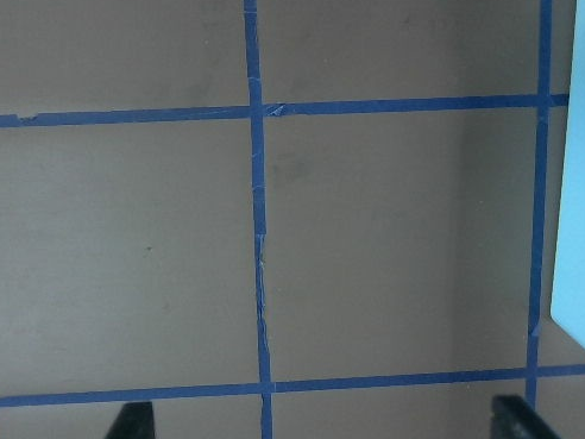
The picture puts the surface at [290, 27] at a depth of 43.6cm.
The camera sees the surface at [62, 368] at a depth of 47.5cm.
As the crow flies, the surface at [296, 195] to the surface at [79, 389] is 25.4cm.
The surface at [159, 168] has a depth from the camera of 45.0cm.
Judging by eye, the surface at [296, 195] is 46.1cm from the camera.
